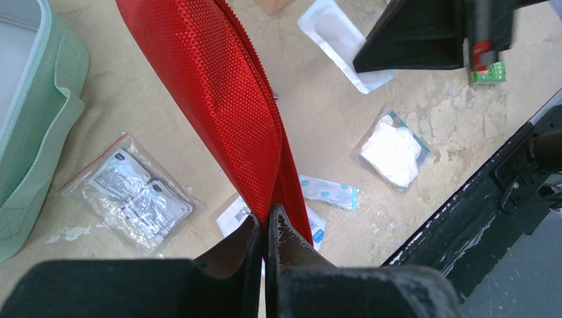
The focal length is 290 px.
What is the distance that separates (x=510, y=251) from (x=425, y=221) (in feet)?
0.474

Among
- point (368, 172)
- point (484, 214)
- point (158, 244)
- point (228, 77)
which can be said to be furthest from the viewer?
point (484, 214)

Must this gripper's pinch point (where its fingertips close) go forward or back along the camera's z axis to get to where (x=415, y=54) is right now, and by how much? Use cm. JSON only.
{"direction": "forward", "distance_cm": 5.9}

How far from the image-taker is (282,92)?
0.370 m

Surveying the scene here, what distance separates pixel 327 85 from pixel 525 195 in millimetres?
348

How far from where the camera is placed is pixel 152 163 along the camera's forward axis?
0.320 meters

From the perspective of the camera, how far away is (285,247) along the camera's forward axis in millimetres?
90

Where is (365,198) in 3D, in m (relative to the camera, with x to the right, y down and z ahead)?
(0.107, 0.049, 0.379)

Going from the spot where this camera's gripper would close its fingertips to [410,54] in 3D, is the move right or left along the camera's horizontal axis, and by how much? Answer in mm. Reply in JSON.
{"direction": "right", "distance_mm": 100}

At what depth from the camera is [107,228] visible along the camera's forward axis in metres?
0.301

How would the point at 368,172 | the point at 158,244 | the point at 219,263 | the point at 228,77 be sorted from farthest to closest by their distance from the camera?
the point at 368,172, the point at 158,244, the point at 228,77, the point at 219,263

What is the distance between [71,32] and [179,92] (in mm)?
274

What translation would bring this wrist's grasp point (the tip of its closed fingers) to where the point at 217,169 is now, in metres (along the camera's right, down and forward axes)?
(-0.072, -0.016, 0.189)

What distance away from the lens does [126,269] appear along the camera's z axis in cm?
3.4

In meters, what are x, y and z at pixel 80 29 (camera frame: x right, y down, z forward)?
(-0.233, -0.151, 0.321)

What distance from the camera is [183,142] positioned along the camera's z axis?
0.332m

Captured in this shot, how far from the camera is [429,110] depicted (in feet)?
1.382

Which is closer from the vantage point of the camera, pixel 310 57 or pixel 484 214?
pixel 310 57

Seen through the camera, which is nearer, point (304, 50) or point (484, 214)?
point (304, 50)

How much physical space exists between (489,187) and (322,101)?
0.946ft

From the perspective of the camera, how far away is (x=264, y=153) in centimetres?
11.2

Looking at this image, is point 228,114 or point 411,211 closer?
point 228,114

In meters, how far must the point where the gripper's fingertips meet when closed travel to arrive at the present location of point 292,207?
0.013

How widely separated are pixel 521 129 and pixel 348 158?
1.032 feet

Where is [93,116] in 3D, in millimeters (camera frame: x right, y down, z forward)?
(-212, -50, 312)

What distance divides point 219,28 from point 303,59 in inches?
12.12

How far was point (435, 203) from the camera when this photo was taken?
403 millimetres
